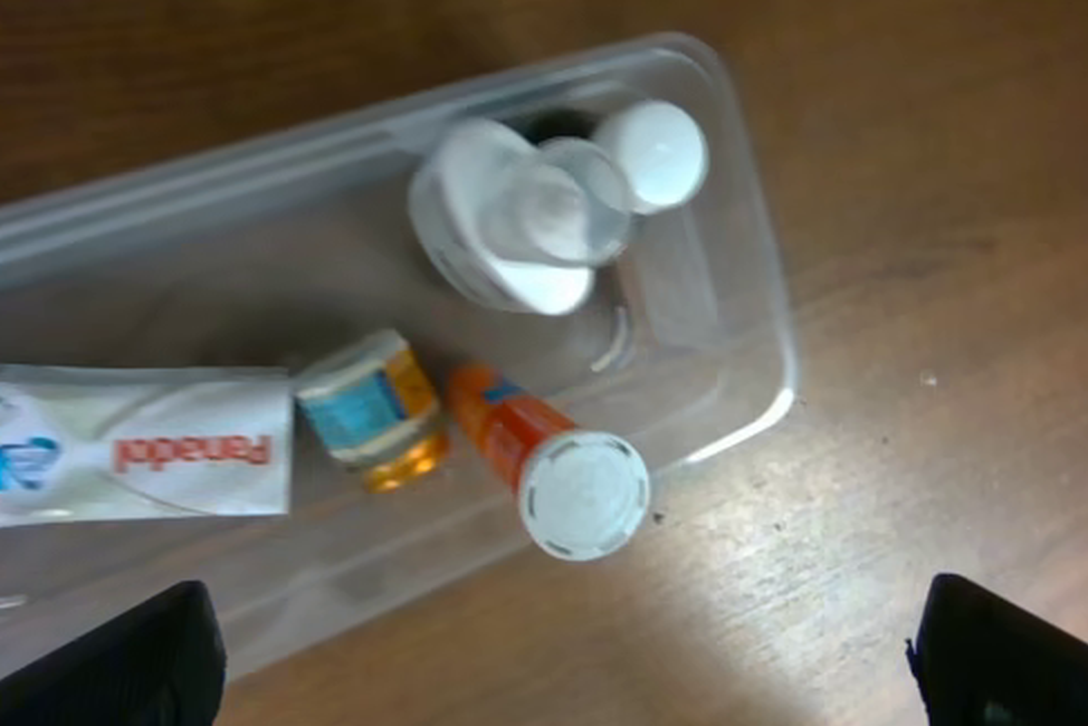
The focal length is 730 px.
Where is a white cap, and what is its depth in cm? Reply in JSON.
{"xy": [586, 472], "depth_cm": 18.4}
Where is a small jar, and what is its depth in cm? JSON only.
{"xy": [367, 400], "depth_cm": 25.9}
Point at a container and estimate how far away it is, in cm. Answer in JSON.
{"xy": [233, 258], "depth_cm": 27.7}
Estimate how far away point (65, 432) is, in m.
0.23
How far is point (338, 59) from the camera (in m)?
0.28
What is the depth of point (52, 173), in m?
0.25
